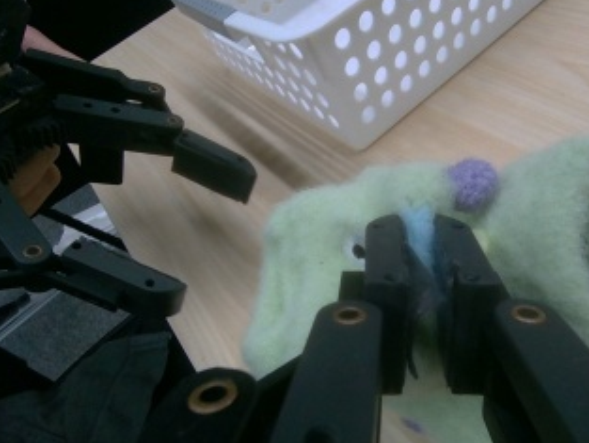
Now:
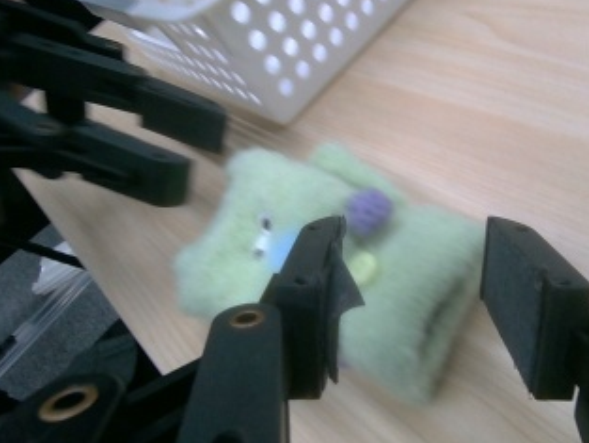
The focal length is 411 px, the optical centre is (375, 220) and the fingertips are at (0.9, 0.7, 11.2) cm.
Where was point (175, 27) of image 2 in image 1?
[270, 43]
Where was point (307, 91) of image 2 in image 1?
[387, 120]
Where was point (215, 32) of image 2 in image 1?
[315, 57]
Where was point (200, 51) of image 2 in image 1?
[287, 67]
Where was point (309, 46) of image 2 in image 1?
[398, 76]
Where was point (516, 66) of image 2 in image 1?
out of view
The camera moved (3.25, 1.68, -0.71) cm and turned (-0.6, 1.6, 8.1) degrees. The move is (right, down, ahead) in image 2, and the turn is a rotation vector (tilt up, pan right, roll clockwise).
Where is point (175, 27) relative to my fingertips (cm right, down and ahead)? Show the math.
Match in image 1: (270, 43)
Lens distortion: small
Without the rotation = (270, 43) rotated by (0.6, -1.6, -8.1) degrees = (233, 54)
Parallax in x = 233 - 175 = 58 px
Pixels from centre = 233 - 375 = -142 px
Depth = (focal length · move right - pixels from centre · move ahead) / parallax = (411 · 3.25 - (-142) · (-0.71)) / 58 = (1335.75 - 100.82) / 58 = 1234.93 / 58 = 21.3 cm
Right of the camera ≈ -10.5 cm
Down from the camera ≈ -10.2 cm
From the fingertips = (right, down, depth) - fingertips = (-10.5, -10.2, 21.3) - (0.9, 0.7, 11.2) = (-11.4, -10.9, 10.1) cm
Is that point where the fingertips would close? no
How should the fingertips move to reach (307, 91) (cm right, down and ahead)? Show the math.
Match in image 1: (387, 120)
Lens distortion: small
Without the rotation = (387, 120) rotated by (0.6, -1.6, -8.1) degrees = (361, 116)
Parallax in x = 361 - 307 = 54 px
Pixels from centre = 361 - 375 = -14 px
Depth = (focal length · move right - pixels from centre · move ahead) / parallax = (411 · 3.25 - (-14) · (-0.71)) / 54 = (1335.75 - 9.94) / 54 = 1325.81 / 54 = 24.6 cm
Right of the camera = (x - centre x) · depth / focal length = (307 - 375) · 24.6 / 411 = -4.1 cm
Down from the camera = (y - centre y) · depth / focal length = (91 - 220) · 24.6 / 411 = -7.7 cm
From the fingertips = (right, down, depth) - fingertips = (-4.1, -7.7, 24.6) - (0.9, 0.7, 11.2) = (-5.0, -8.4, 13.4) cm
Is that point where the fingertips would close? no
